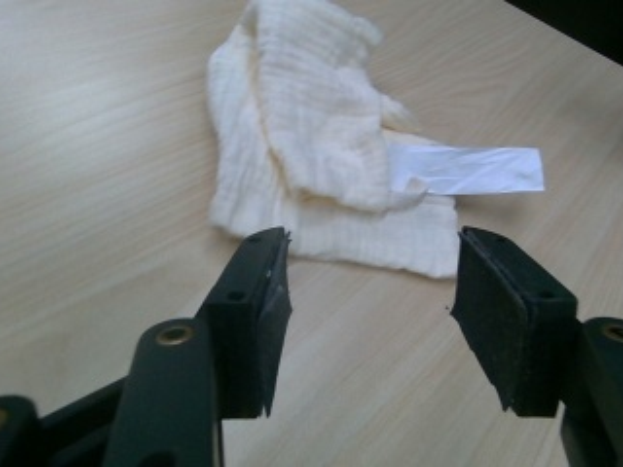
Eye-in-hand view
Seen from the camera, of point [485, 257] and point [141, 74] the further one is point [141, 74].
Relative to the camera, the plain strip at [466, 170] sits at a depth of 24.6 cm.
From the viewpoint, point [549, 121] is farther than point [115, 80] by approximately 7.1 cm.
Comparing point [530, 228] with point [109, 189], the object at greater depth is point [530, 228].
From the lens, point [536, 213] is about 26.9 cm away.
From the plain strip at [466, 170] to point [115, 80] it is 22.5 cm.
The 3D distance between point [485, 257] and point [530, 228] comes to 20.2 cm.
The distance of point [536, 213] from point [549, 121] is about 12.3 cm.
